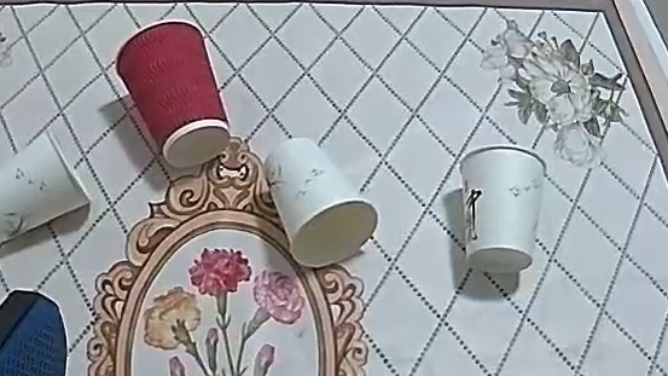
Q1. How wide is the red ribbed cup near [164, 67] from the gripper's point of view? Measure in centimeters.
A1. 7.4 cm.

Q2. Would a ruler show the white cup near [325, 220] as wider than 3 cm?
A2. Yes.

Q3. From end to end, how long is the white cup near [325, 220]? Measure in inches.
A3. 4.0 in.

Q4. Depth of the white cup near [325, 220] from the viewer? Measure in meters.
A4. 0.549 m.

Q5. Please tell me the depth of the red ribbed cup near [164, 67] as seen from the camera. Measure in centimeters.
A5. 62.0 cm.

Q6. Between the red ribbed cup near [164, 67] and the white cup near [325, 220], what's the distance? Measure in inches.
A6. 7.8 in.

